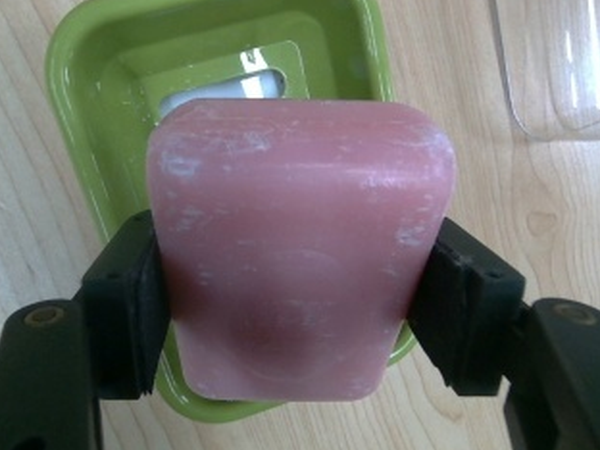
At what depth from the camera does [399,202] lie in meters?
0.064

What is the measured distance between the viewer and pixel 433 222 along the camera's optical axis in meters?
0.068

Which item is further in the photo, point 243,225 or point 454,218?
point 454,218

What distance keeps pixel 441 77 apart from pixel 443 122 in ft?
0.055

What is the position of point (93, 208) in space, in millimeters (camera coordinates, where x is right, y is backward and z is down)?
(-57, -110, -4)

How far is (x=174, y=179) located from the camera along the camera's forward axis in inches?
2.52

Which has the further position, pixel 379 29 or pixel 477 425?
pixel 477 425

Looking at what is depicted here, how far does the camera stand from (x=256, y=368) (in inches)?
3.40

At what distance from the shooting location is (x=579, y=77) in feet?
0.547

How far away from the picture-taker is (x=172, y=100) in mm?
126

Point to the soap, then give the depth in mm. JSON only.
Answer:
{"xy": [300, 245], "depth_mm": 69}

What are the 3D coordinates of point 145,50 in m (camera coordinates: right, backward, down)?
(-0.044, -0.115, -0.050)

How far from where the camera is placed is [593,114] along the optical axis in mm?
164

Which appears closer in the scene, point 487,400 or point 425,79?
point 425,79

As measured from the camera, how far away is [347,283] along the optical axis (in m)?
0.074

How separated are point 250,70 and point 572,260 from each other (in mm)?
165

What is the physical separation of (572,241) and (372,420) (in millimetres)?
119

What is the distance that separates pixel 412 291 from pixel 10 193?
0.433ft
